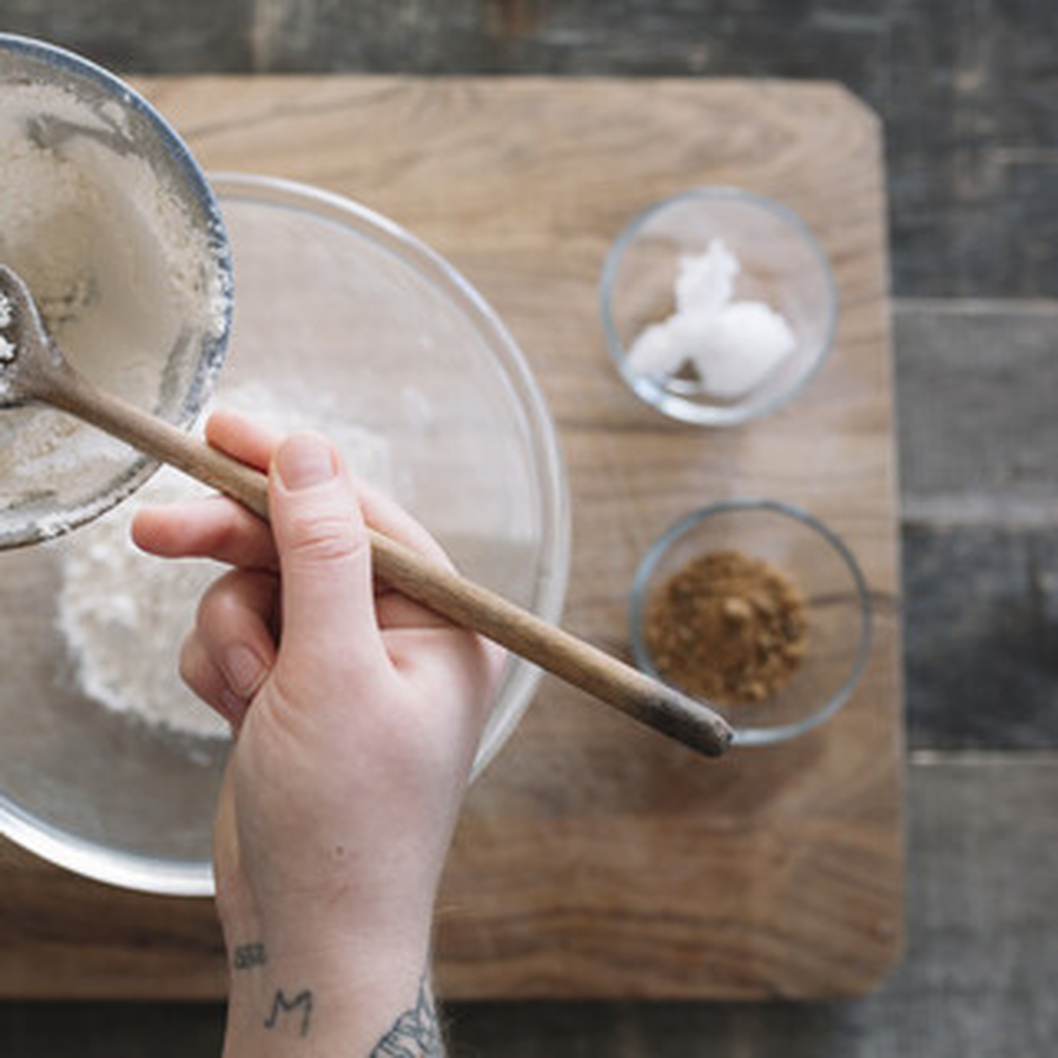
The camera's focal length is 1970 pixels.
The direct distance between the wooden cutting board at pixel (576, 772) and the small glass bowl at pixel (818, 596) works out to 4.1 inches.
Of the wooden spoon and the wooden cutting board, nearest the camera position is the wooden spoon.
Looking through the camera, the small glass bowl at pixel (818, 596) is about 27.0 inches away.
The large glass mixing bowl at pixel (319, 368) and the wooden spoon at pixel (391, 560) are 5.2 inches apart.
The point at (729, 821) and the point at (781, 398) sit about 5.8 inches from each other.
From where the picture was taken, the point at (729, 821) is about 26.8 inches away.
